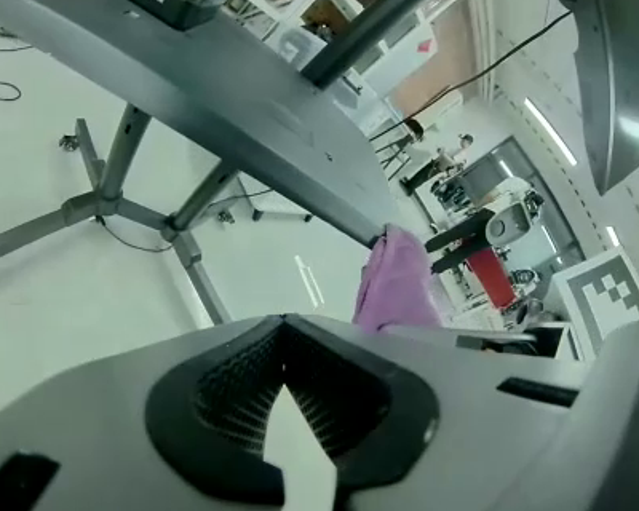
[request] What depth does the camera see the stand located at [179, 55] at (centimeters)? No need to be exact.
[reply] 10 centimeters
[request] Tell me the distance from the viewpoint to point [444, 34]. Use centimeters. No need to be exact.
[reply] 230 centimeters
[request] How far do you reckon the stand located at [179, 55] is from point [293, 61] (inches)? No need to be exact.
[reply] 43 inches
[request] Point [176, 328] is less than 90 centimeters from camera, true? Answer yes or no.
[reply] yes
